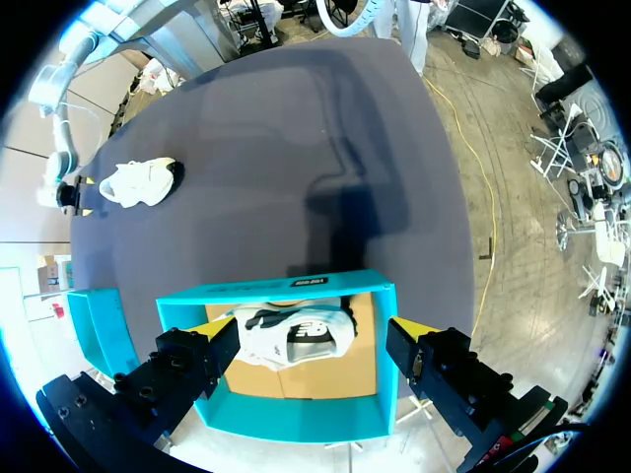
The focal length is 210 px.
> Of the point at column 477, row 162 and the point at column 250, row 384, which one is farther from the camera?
the point at column 477, row 162
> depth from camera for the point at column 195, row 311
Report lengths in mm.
369 millimeters
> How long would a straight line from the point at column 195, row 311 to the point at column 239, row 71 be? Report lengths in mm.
629 millimeters
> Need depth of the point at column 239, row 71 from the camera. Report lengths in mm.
413 millimeters
